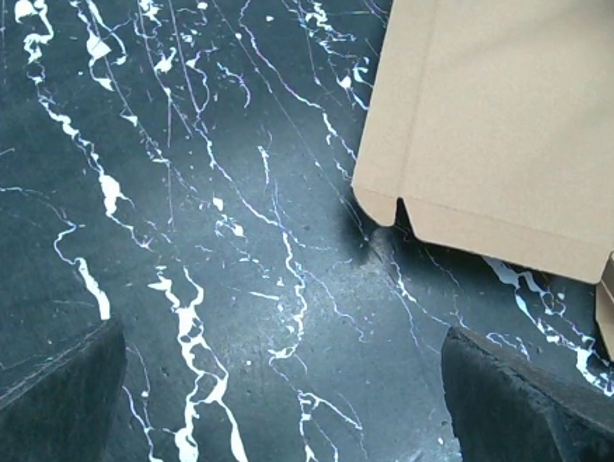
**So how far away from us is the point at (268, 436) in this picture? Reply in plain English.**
The z-distance from the camera to the point at (268, 436) is 30.1 cm.

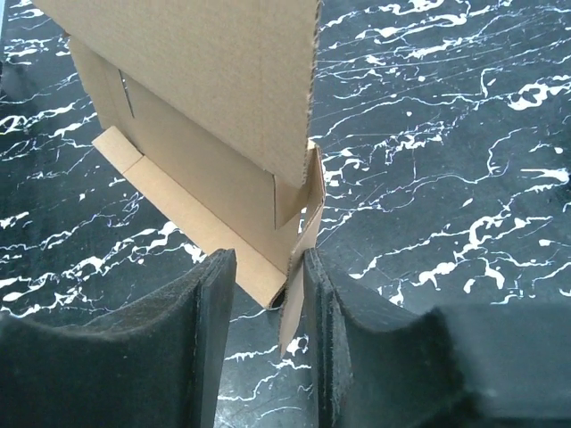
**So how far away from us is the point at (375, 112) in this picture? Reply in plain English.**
The z-distance from the camera to the point at (375, 112) is 33.2 cm.

